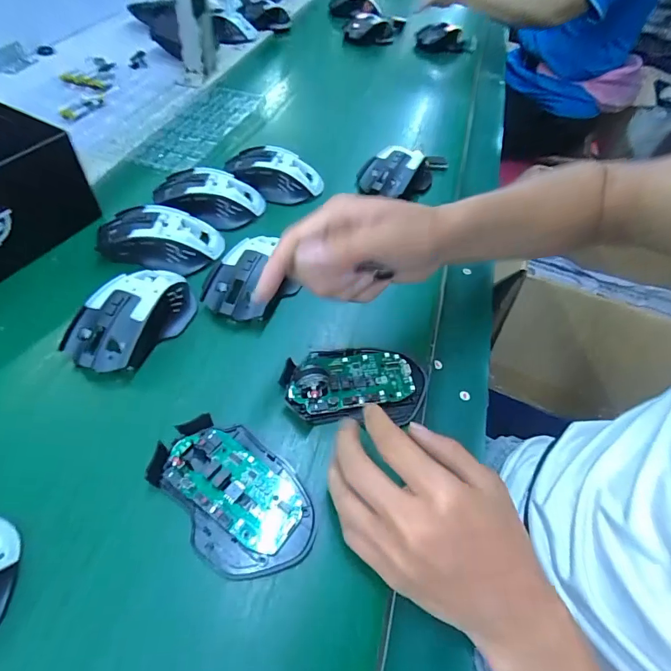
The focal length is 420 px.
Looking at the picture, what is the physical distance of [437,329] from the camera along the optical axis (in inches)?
14.69

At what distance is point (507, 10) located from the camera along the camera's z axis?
857 millimetres

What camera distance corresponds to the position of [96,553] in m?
0.275

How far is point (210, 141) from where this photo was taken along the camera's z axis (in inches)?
21.39

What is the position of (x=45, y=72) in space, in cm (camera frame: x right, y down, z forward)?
(-44.9, -40.8, 64.9)

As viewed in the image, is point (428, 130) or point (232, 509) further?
point (428, 130)

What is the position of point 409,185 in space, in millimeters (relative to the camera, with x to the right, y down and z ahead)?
(88, -179, 503)

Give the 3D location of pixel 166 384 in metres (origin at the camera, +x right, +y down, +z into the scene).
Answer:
(-0.137, 0.040, 0.341)

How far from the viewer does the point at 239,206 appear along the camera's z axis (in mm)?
447

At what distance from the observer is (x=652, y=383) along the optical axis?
0.555 metres

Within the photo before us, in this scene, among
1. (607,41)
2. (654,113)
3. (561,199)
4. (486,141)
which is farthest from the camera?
(654,113)

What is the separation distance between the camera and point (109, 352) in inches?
12.61

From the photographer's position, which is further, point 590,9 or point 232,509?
point 590,9

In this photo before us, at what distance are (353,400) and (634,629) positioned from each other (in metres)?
0.248

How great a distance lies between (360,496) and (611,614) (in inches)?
8.71

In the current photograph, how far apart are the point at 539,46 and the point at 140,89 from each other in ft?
3.069

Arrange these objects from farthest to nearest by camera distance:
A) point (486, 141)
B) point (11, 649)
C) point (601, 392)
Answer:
point (486, 141)
point (601, 392)
point (11, 649)

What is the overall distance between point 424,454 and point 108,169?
0.491m

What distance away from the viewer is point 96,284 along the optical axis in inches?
15.31

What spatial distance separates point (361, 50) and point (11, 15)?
74.5cm

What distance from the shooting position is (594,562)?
320 millimetres

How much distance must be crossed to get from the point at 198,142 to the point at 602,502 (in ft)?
1.902

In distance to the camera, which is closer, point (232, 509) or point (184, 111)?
point (232, 509)
